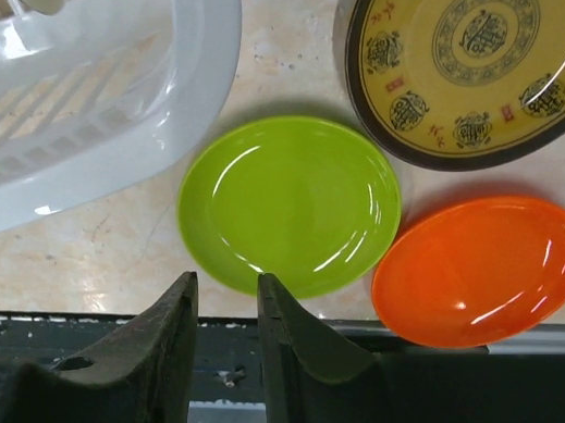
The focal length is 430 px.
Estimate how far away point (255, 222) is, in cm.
31.0
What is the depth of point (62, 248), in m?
0.340
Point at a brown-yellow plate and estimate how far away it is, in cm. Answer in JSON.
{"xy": [468, 44], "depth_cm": 23.4}
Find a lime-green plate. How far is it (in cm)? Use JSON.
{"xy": [291, 198], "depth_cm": 29.7}
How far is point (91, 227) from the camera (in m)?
0.326
